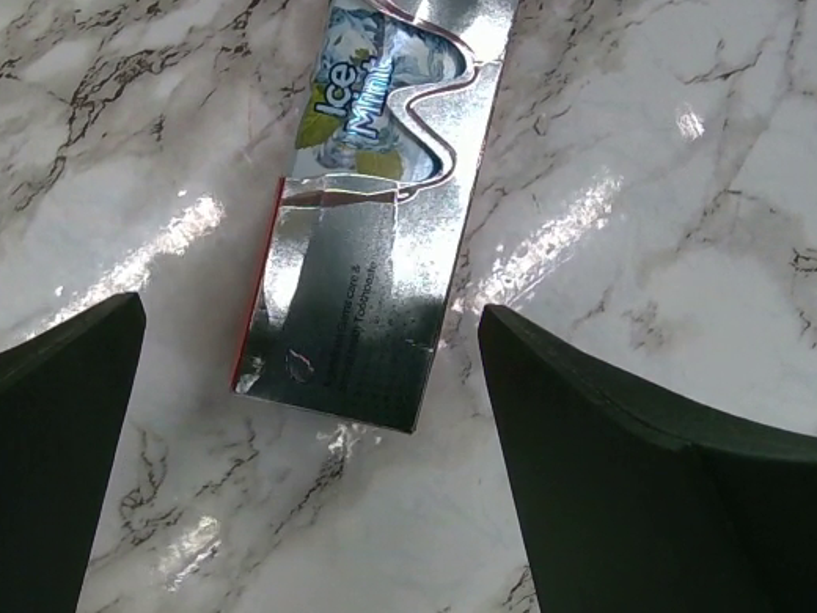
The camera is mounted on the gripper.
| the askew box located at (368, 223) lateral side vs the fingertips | right |
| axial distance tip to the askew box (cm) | 1.9 |
